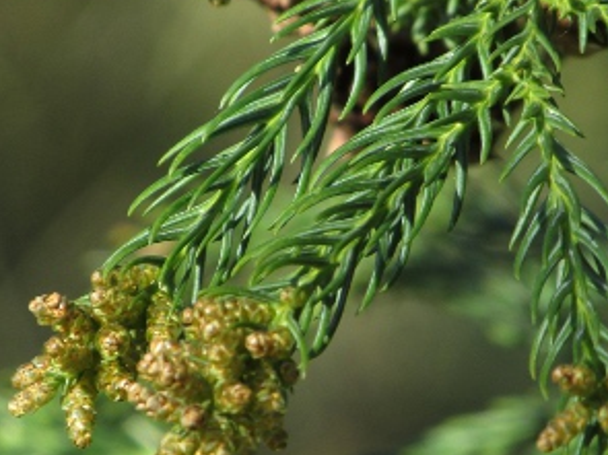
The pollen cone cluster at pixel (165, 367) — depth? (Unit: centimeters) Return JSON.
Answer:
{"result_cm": 19.5}
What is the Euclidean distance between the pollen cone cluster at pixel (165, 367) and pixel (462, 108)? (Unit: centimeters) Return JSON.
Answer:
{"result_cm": 4.7}
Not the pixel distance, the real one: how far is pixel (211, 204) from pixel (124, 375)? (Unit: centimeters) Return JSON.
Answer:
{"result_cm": 2.3}
